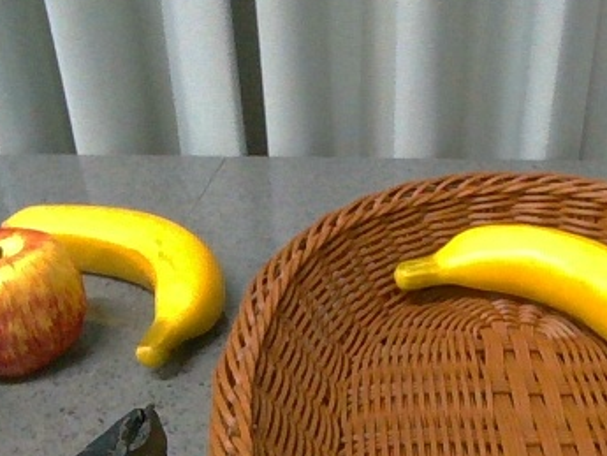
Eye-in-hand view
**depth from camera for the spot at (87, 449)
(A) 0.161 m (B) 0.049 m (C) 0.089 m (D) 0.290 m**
(C) 0.089 m

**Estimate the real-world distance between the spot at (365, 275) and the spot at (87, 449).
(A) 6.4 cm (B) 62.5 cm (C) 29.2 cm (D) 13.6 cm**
(C) 29.2 cm

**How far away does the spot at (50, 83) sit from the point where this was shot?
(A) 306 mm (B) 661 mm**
(B) 661 mm

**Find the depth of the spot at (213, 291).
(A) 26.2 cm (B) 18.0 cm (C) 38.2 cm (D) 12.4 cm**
(C) 38.2 cm

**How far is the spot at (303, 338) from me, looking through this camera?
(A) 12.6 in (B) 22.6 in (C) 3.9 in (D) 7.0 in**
(A) 12.6 in

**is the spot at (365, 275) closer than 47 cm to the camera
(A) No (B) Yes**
(B) Yes

